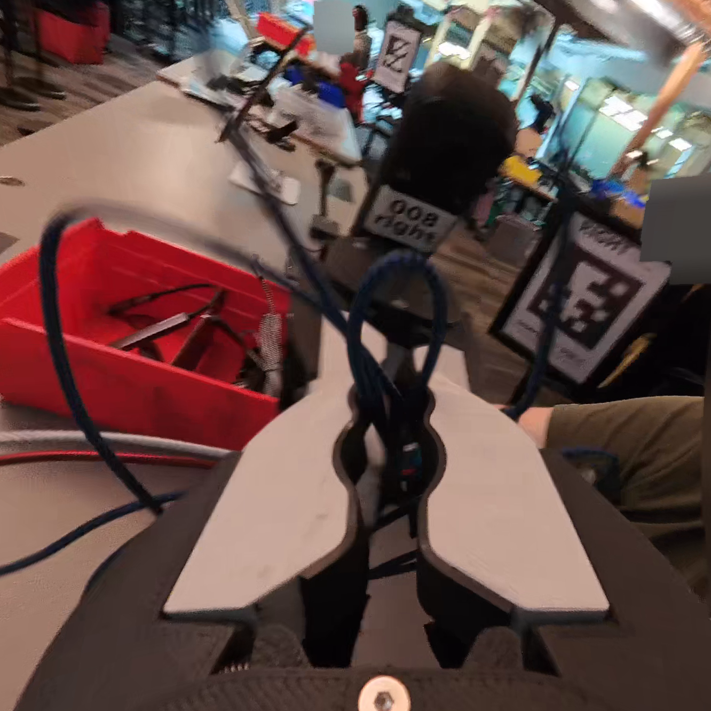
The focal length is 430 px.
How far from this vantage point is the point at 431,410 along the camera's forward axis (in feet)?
0.360

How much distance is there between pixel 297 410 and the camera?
0.109 metres

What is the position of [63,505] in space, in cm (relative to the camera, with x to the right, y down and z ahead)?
(-22.8, 12.1, 35.2)

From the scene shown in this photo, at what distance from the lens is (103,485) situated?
376mm

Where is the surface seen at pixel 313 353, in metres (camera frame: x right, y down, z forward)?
(-0.015, 0.000, 0.169)

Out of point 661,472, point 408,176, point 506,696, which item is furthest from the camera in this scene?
point 661,472

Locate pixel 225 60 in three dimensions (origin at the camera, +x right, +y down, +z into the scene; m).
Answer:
(-0.652, -1.511, 2.524)

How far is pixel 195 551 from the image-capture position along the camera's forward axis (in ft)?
0.236

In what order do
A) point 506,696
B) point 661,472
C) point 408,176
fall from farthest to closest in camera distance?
point 661,472 → point 408,176 → point 506,696

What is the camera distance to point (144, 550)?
0.073 m

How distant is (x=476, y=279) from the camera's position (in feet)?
11.778

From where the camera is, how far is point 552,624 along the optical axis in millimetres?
55

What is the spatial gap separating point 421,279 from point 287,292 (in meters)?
0.347

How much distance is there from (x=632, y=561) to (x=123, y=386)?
401 mm

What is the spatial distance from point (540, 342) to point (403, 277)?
82 mm

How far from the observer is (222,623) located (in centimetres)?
6.0

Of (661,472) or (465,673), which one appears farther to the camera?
(661,472)

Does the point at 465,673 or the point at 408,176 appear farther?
the point at 408,176

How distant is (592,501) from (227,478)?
7.2 centimetres

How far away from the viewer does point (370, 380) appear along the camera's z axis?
120 mm

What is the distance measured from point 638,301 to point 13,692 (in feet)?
2.919

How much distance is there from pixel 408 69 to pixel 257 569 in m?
2.970
